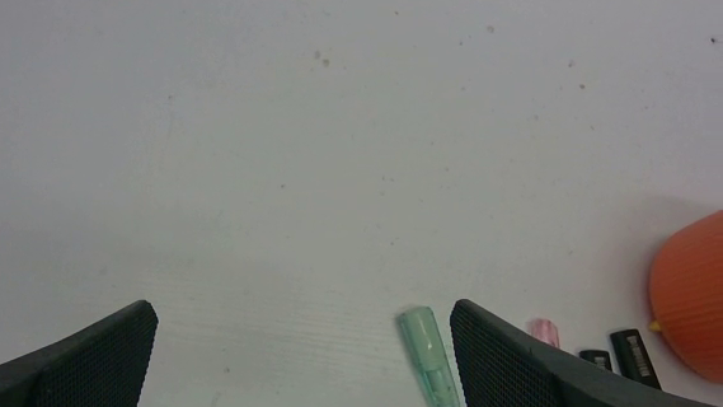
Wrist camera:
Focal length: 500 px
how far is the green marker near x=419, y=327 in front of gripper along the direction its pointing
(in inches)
5.1 in in the pointing direction.

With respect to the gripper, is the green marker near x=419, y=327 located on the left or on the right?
For the green marker near x=419, y=327, it's right.

